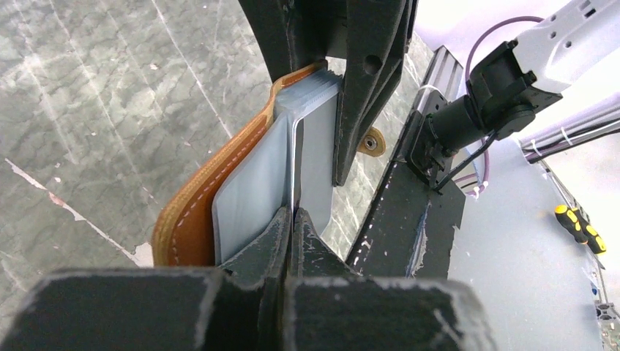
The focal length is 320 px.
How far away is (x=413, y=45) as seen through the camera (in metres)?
0.56

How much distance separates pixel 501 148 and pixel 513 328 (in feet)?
1.15

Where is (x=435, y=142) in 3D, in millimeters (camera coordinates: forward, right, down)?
(432, 171, -45)

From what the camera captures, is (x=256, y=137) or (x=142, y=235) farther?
(x=142, y=235)

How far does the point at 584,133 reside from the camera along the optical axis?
1.970 ft

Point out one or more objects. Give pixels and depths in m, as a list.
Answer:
- card holder (186, 219): 0.090 m
- pale credit card (296, 157): 0.135 m

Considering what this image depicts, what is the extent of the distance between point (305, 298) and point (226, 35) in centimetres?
32.0

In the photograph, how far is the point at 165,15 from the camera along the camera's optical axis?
271mm

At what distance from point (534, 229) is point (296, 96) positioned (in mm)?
586

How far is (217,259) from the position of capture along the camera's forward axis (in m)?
0.10

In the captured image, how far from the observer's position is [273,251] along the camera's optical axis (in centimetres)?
9.2

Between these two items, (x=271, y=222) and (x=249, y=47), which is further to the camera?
(x=249, y=47)

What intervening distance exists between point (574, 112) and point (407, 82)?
1.299 ft

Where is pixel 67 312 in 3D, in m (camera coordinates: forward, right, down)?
(0.031, -0.024, 0.014)

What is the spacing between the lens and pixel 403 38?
0.15m

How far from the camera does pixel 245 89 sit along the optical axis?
0.952 ft

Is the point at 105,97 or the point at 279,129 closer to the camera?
the point at 279,129

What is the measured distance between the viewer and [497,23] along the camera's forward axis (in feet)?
1.92
